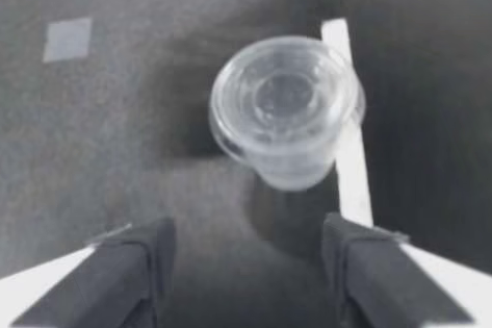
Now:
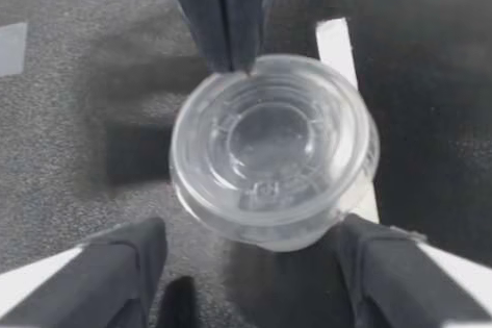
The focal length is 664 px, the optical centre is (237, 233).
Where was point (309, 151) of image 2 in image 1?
[312, 105]
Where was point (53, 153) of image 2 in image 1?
[112, 117]
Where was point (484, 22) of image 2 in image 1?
[453, 25]
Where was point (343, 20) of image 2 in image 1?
[344, 19]
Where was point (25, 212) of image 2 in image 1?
[90, 161]
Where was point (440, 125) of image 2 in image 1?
[415, 101]
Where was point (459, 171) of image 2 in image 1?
[427, 135]
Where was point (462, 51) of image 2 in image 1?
[435, 46]
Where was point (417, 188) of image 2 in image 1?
[395, 147]
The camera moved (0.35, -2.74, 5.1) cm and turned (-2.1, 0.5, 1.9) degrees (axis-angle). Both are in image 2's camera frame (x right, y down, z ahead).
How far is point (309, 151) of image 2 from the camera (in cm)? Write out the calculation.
Match in image 1: (312, 105)
Lens distortion: small
Corrected for the turn = (312, 105) rotated by (2.1, -0.5, -1.9) degrees = (302, 77)
Shift in y = 77 - 151 = -74 px
Pixels from centre = 77 - 233 = -156 px
Depth = (focal length · move down - pixels from centre · move ahead) / shift = (664 · (-2.74) - (-156) · 5.1) / (-74) = (-1819.36 - (-795.6)) / (-74) = -1023.76 / (-74) = 13.8 cm
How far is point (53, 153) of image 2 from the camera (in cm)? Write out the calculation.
Match in image 1: (112, 117)
Lens distortion: small
Corrected for the turn = (112, 117) rotated by (2.1, -0.5, -1.9) degrees = (101, 96)
Shift in y = 96 - 153 = -57 px
Pixels from centre = 96 - 233 = -137 px
Depth = (focal length · move down - pixels from centre · move ahead) / shift = (664 · (-2.74) - (-137) · 5.1) / (-57) = (-1819.36 - (-698.7)) / (-57) = -1120.66 / (-57) = 19.7 cm
